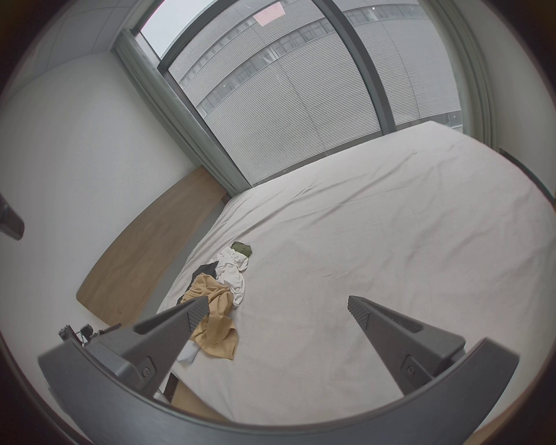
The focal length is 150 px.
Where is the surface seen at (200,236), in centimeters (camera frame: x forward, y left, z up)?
(121.5, 66.5, -11.7)

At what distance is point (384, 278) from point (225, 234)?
2.924ft

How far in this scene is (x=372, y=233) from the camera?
1.337ft

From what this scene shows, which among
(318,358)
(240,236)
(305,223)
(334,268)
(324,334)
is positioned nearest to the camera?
(318,358)

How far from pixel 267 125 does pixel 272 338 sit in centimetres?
142.9

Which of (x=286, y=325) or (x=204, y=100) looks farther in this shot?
(x=204, y=100)

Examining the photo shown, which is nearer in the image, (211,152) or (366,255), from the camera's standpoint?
(366,255)

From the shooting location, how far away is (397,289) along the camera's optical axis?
263mm

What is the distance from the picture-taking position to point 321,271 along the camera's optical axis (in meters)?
0.419

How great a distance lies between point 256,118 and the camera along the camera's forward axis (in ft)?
3.746

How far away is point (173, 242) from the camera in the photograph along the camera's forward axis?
969 mm

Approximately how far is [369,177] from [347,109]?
774 mm

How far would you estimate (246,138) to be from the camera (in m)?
1.278

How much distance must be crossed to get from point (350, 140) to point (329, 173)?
1.898ft

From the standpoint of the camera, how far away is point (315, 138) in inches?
45.51

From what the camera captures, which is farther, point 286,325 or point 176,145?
point 176,145

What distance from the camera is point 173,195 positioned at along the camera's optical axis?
1.063 metres

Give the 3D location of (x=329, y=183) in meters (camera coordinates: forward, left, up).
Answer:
(0.746, -0.274, 0.208)

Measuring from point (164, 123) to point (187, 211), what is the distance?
95.4 centimetres

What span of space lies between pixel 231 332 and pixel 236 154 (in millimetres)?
1462

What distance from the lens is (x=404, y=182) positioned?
0.462m

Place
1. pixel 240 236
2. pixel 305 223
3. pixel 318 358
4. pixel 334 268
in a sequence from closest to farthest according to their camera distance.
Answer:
1. pixel 318 358
2. pixel 334 268
3. pixel 305 223
4. pixel 240 236

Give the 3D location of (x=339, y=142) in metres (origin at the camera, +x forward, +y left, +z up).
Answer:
(1.125, -0.526, 0.687)
